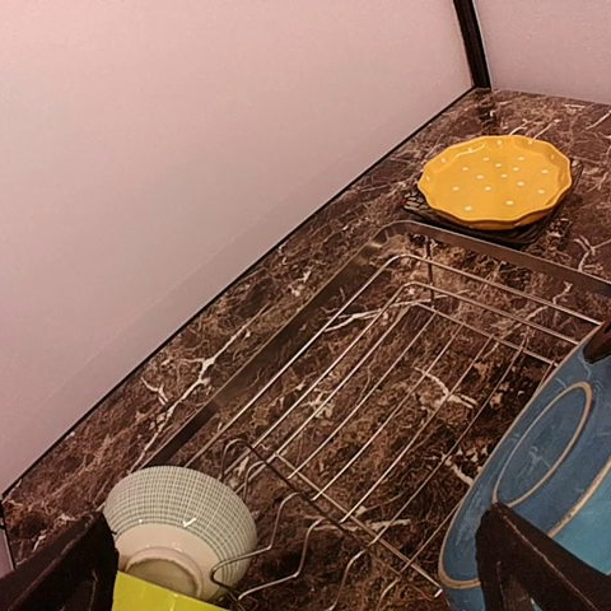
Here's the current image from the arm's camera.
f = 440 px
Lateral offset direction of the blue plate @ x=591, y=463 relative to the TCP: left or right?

Hmm, right.

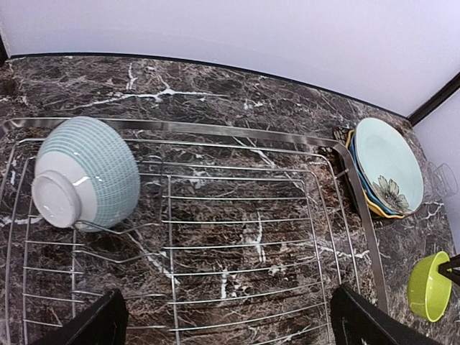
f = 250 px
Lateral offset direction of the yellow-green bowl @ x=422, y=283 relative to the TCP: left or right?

Hmm, right.

